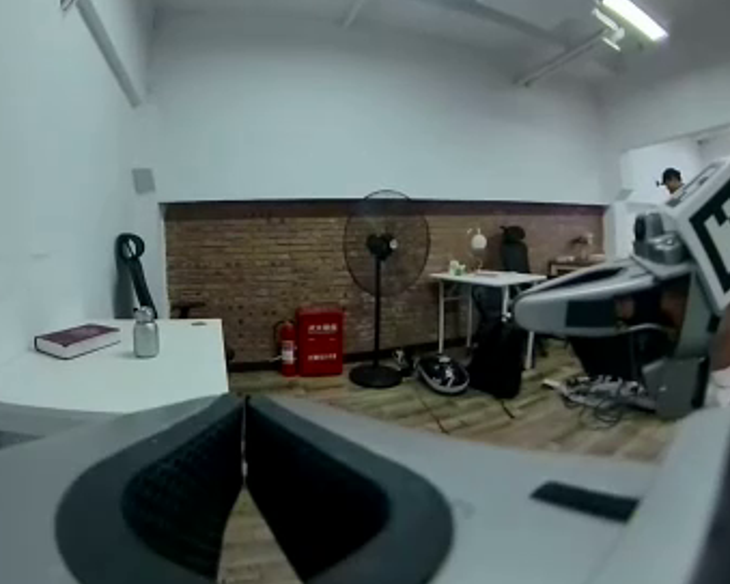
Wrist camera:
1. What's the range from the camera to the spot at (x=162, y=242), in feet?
About 7 ft.
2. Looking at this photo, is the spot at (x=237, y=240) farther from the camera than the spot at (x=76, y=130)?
yes
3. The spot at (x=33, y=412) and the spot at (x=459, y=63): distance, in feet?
Straight line: 14 ft.
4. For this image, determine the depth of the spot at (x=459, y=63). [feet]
Looks like 10 ft.
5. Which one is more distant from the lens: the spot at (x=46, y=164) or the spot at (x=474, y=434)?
I think the spot at (x=474, y=434).
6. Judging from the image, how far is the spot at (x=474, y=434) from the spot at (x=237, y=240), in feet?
It comes to 7 ft.
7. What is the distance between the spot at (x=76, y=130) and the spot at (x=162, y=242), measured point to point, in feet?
roughly 5 ft
